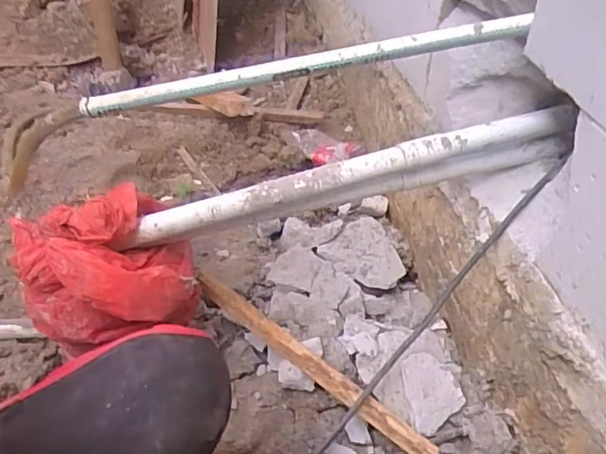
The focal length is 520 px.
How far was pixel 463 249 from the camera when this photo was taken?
749 mm

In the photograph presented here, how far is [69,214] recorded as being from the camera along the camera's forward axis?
57.2cm

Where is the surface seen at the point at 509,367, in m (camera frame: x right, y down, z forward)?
(0.260, 0.177, 0.652)

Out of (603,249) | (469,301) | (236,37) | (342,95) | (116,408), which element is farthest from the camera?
(236,37)

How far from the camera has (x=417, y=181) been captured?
26.92 inches

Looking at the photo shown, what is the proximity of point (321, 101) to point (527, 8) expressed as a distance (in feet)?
2.622

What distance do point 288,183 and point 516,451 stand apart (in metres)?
0.438

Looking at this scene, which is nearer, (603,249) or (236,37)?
(603,249)

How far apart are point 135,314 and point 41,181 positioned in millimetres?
633

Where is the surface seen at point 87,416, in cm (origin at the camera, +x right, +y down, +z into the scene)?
(-16.1, 14.1, 38.9)

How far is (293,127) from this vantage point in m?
1.246

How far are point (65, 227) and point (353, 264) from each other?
0.447 metres

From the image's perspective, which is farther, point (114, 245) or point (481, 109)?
point (481, 109)

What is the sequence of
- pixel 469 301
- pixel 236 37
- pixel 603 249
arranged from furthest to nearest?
pixel 236 37 > pixel 469 301 > pixel 603 249

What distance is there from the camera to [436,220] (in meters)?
0.833

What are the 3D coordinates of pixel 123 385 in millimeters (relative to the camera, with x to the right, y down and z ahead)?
(-134, 118, 389)

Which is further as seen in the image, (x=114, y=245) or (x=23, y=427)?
(x=114, y=245)

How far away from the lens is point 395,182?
67.8cm

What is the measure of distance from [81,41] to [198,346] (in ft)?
5.733

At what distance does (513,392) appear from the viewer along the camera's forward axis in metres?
0.649

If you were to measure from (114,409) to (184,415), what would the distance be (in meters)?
0.050

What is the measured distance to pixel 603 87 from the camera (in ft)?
1.601

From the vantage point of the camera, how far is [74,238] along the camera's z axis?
0.567m
